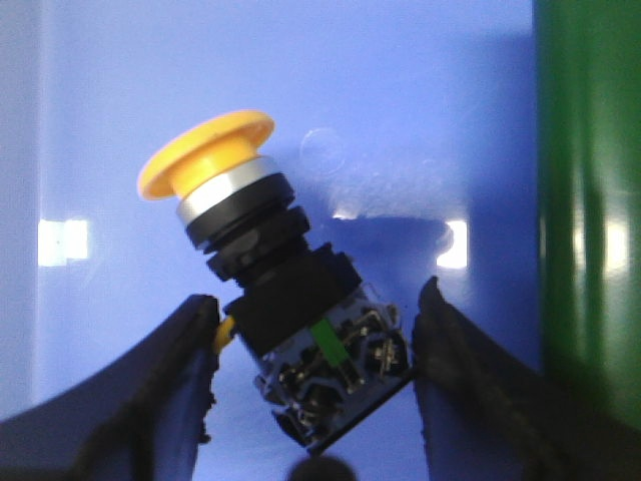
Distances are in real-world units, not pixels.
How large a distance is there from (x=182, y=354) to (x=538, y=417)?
0.200ft

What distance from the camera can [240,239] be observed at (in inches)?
4.35

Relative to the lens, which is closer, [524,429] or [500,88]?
[524,429]

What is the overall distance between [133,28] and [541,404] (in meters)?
0.19

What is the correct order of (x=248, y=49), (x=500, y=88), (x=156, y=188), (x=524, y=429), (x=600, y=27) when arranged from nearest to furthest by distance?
(x=524, y=429)
(x=600, y=27)
(x=156, y=188)
(x=500, y=88)
(x=248, y=49)

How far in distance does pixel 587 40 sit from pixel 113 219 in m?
0.16

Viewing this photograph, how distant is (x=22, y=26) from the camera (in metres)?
0.19

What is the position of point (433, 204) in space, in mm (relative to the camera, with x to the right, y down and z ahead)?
(38, -4, 165)

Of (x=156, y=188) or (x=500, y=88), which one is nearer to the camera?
(x=156, y=188)

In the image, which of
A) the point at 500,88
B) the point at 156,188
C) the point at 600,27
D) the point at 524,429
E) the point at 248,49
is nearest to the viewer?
the point at 524,429

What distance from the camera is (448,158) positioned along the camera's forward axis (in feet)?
0.54

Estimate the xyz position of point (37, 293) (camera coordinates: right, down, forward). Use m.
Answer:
(-0.106, 0.028, 0.185)

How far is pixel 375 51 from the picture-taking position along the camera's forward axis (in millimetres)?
173

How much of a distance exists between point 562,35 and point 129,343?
0.550 feet

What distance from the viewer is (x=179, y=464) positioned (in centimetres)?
9.5

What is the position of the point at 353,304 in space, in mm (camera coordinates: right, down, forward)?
(7, 20, 112)

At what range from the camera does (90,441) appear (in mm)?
61

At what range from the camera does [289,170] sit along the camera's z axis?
177mm

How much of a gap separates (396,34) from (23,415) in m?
0.15

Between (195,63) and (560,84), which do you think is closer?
(560,84)

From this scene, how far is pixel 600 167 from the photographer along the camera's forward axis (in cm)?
9.6

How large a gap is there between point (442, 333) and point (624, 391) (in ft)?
0.11

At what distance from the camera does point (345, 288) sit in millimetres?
112
